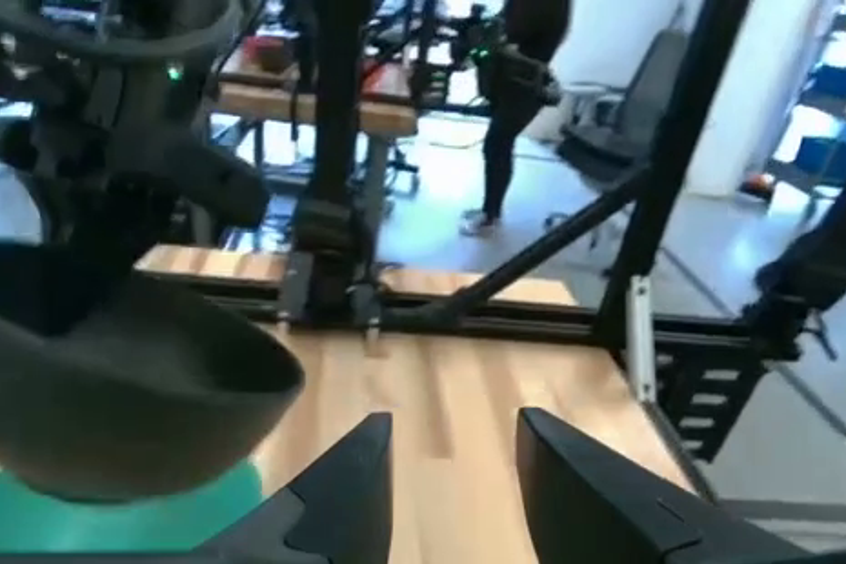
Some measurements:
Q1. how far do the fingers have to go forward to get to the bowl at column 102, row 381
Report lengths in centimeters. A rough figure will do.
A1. 7

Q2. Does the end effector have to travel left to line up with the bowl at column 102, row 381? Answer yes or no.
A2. yes

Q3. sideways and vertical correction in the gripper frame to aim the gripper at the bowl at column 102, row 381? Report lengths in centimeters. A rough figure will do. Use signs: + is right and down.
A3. (-10, 2)

